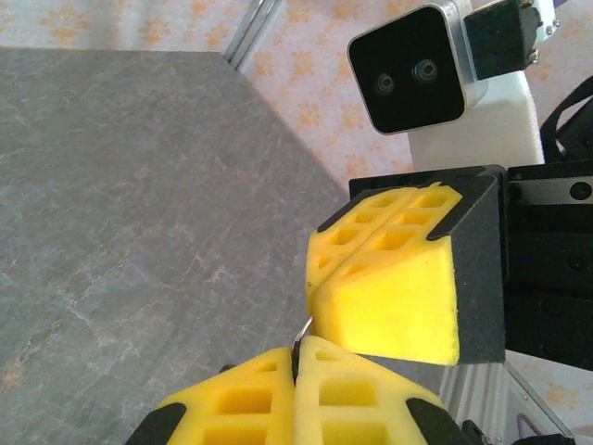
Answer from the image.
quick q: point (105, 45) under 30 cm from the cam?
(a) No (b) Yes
(a) No
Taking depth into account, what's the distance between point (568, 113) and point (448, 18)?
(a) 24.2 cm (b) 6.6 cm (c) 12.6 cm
(c) 12.6 cm
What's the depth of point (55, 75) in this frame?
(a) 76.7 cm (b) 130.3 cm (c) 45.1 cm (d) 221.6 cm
(c) 45.1 cm
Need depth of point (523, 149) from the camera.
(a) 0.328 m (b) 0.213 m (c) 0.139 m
(c) 0.139 m
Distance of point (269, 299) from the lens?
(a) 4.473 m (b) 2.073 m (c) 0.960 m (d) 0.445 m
(d) 0.445 m
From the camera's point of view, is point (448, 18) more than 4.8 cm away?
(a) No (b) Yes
(b) Yes
